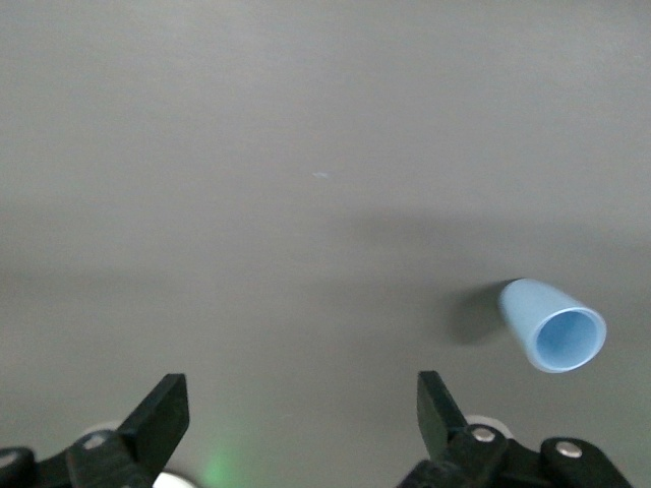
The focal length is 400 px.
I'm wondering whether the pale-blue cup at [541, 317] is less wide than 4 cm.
no
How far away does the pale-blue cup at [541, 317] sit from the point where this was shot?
Maybe 42.4 cm.
